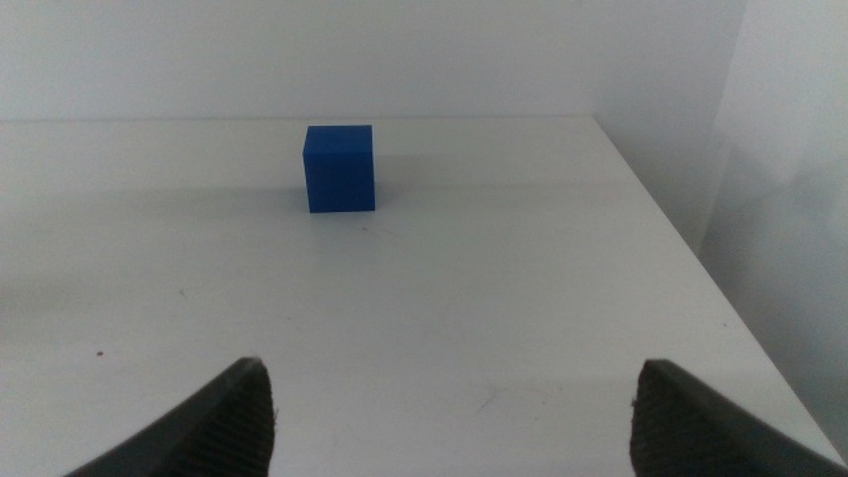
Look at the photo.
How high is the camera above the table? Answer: 236 mm
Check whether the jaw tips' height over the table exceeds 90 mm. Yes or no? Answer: Yes
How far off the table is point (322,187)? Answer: 24 mm
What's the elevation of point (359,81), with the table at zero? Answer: 38 mm
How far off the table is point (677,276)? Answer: 0 mm
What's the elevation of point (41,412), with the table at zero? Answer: 0 mm
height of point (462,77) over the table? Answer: 41 mm
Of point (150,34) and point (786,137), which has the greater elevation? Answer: Point (150,34)
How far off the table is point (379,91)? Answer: 27 mm
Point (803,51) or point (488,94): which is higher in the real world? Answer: Point (803,51)
